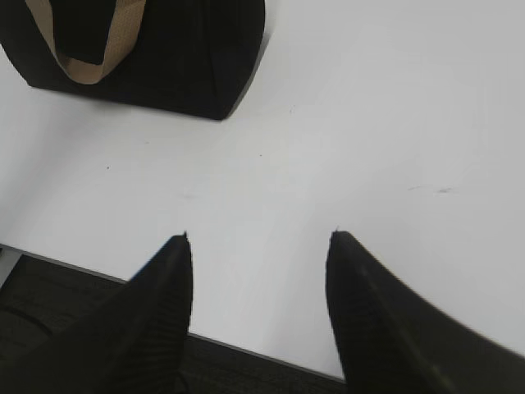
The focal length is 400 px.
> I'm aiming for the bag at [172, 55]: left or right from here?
Easy: left.
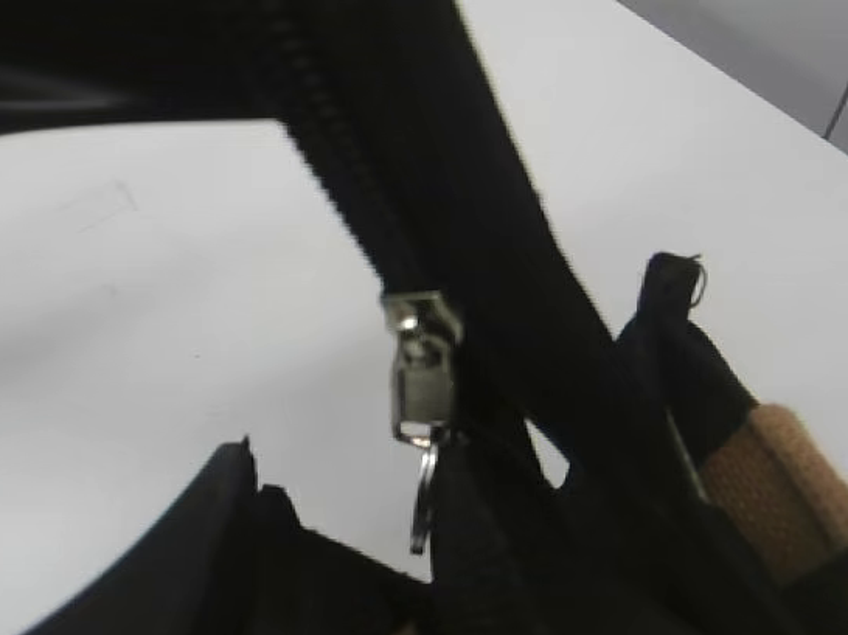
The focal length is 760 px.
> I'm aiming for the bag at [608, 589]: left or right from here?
Easy: right.
